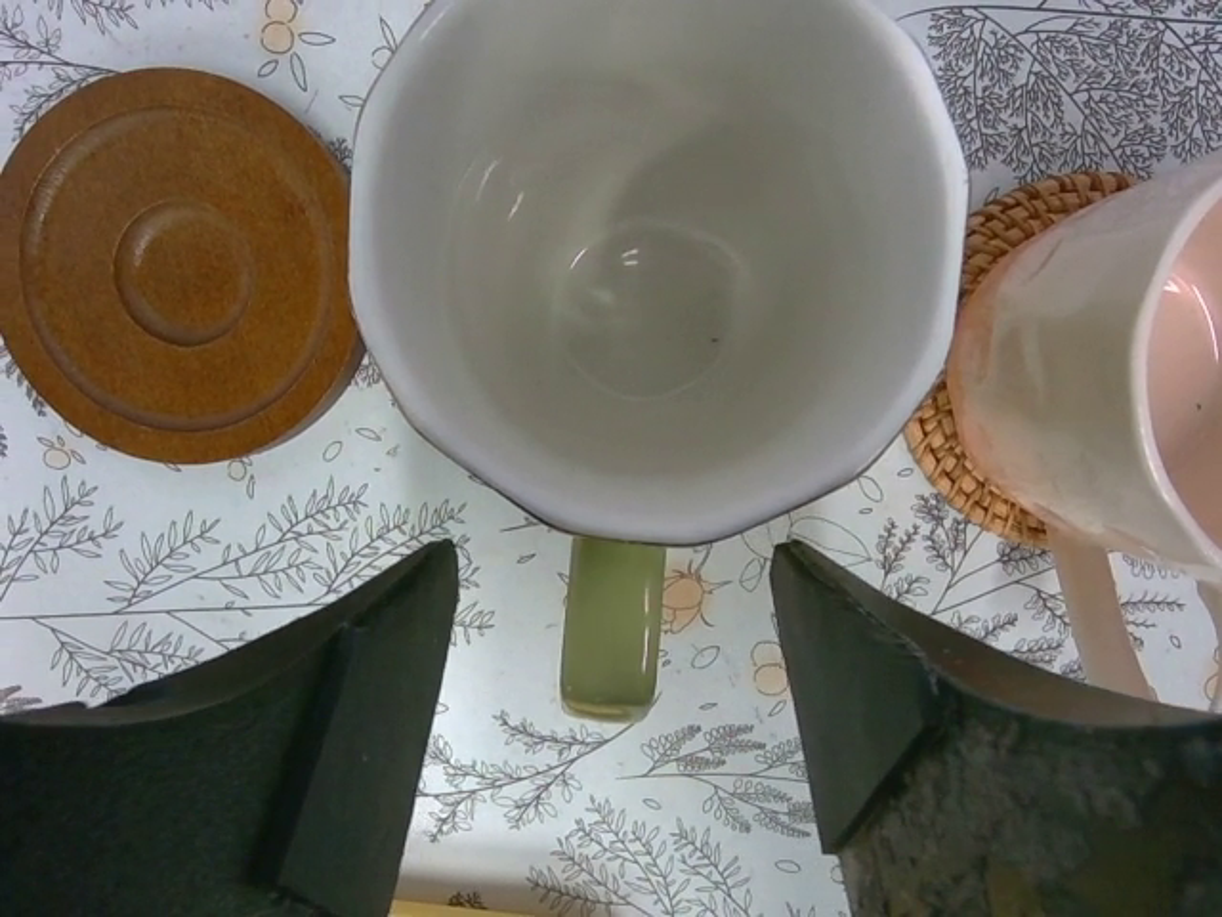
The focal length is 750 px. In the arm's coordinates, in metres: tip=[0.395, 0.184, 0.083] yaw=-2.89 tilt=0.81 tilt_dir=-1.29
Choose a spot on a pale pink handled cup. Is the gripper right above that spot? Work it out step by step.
Pale pink handled cup: at (1110, 363)
Going straight down, the gripper lands at: (614, 560)
Error right in the picture ≈ 0.087 m
Error up in the picture ≈ 0.038 m
Picture right, in the arm's axes = (cos(yaw), sin(yaw)) = (cos(-2.89), sin(-2.89)) = (-0.969, -0.249)
Picture up, in the arm's axes = (-sin(yaw), cos(yaw)) = (0.249, -0.969)
Move = error right × picture right + error up × picture up = 0.087 × (-0.969, -0.249) + 0.038 × (0.249, -0.969) = (-0.075, -0.058) m
Goal = tip + move = (0.395, 0.184) + (-0.075, -0.058) = (0.320, 0.126) m
Length of the move = √((-0.075)² + (-0.058)²) = 0.095 m
Lined up (within 0.02 m)? 0.095 ≥ 0.02, so no
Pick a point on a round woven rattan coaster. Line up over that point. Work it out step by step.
Round woven rattan coaster: at (944, 451)
Going straight down, the gripper lands at: (614, 560)
Error right in the picture ≈ 0.093 m
Error up in the picture ≈ 0.019 m
Picture right, in the arm's axes = (cos(yaw), sin(yaw)) = (cos(-2.89), sin(-2.89)) = (-0.969, -0.249)
Picture up, in the arm's axes = (-sin(yaw), cos(yaw)) = (0.249, -0.969)
Move = error right × picture right + error up × picture up = 0.093 × (-0.969, -0.249) + 0.019 × (0.249, -0.969) = (-0.085, -0.042) m
Goal = tip + move = (0.395, 0.184) + (-0.085, -0.042) = (0.310, 0.142) m
Length of the move = √((-0.085)² + (-0.042)²) = 0.095 m
Already lined up (within 0.02 m)? 0.095 ≥ 0.02, so no
